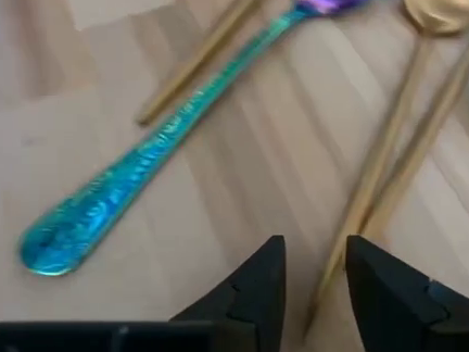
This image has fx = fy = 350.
Q: If a grasp were aimed at the exact centre of this view, on which side of the gold spoon @ (443, 11) would the gripper close, left or right?
A: left
Q: If the gripper must move toward the gold spoon @ (443, 11), should it shift right or left in the camera image?
A: right
